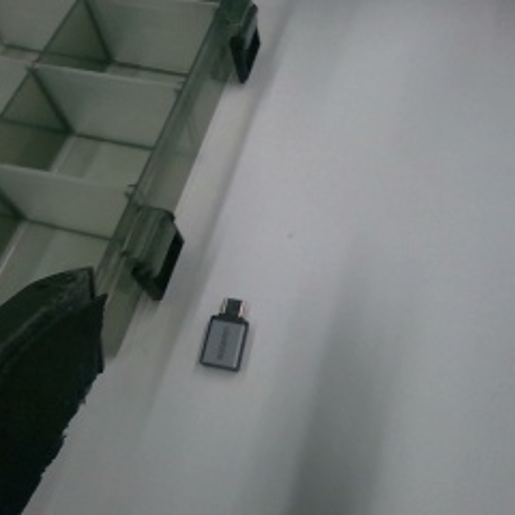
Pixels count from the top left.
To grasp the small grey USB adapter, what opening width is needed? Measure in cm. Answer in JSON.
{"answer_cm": 1.4}
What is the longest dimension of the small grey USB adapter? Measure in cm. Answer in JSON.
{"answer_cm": 2.7}
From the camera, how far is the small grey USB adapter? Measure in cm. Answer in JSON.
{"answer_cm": 17.2}
